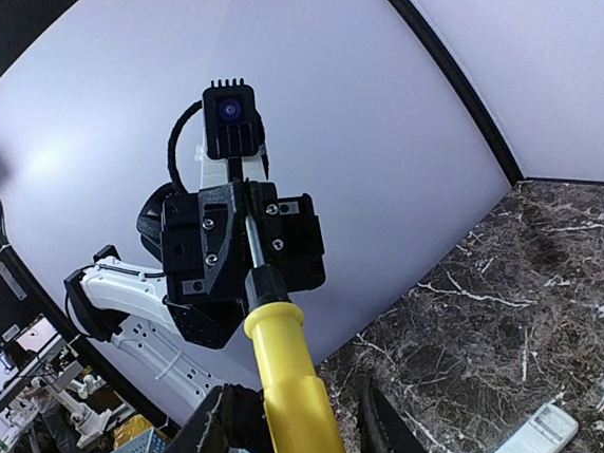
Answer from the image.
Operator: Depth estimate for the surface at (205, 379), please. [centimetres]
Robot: About 49.1 centimetres.
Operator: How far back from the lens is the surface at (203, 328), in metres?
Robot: Roughly 0.327 metres from the viewpoint.
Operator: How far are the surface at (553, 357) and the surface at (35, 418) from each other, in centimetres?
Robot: Looks like 358.4 centimetres.
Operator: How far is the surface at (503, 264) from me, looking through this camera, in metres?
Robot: Roughly 0.567 metres.
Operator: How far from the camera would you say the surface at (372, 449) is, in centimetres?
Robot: Roughly 7.5 centimetres from the viewpoint.
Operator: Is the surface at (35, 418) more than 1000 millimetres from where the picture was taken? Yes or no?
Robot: Yes.
